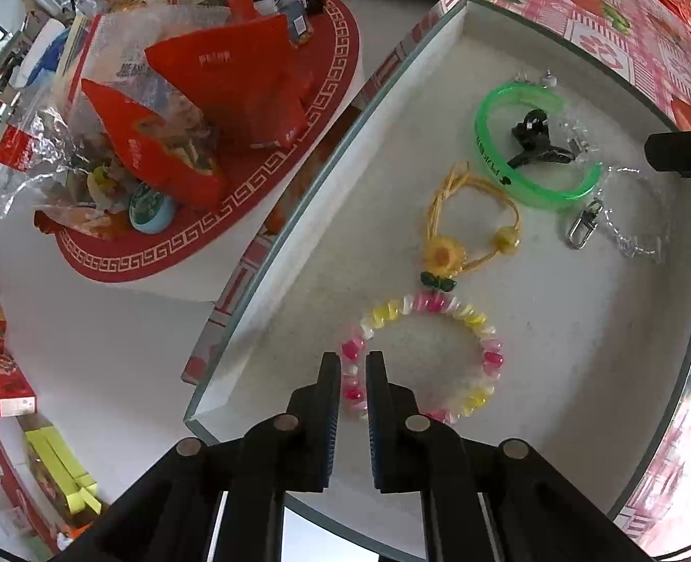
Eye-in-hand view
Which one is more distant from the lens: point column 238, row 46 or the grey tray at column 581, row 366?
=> I'd go with point column 238, row 46.
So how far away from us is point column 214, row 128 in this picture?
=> 35.0 cm.
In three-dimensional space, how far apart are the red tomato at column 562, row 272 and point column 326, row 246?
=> I'd need a view that shows the red tomato, and this one doesn't.
